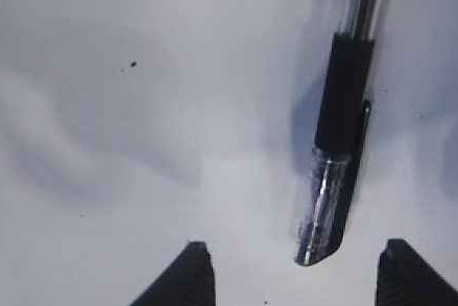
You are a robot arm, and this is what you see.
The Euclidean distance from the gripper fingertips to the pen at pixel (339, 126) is 35 millimeters.
